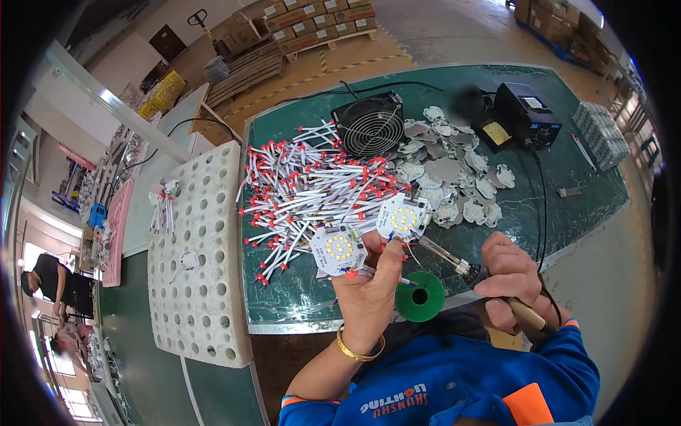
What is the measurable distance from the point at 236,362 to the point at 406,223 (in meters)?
0.410

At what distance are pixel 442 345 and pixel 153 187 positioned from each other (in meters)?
0.839

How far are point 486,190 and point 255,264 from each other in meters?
0.476

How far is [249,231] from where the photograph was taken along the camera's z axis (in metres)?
0.442

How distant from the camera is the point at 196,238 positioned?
0.444m

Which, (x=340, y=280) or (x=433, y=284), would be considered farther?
(x=433, y=284)

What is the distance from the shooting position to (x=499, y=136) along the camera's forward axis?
0.341m

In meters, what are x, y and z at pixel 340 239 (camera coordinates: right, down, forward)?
(0.004, 0.020, 0.193)

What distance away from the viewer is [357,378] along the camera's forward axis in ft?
1.130

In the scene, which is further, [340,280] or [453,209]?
[453,209]

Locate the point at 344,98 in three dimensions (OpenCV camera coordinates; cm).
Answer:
(2.3, -31.2, 51.5)

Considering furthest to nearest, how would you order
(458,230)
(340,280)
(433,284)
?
(458,230) > (433,284) > (340,280)

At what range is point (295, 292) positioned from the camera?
38.1 centimetres

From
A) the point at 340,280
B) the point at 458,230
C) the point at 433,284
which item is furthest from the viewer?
the point at 458,230

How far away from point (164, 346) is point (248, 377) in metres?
0.287

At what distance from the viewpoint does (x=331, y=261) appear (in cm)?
17.9

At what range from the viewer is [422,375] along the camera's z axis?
22.1cm

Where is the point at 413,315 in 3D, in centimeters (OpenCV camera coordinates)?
(10.1, 12.8, 25.0)

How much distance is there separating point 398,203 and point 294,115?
46.4 cm

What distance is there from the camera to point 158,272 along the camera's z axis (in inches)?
17.49

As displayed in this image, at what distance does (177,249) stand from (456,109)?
752mm

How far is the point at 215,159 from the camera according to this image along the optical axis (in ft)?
1.682
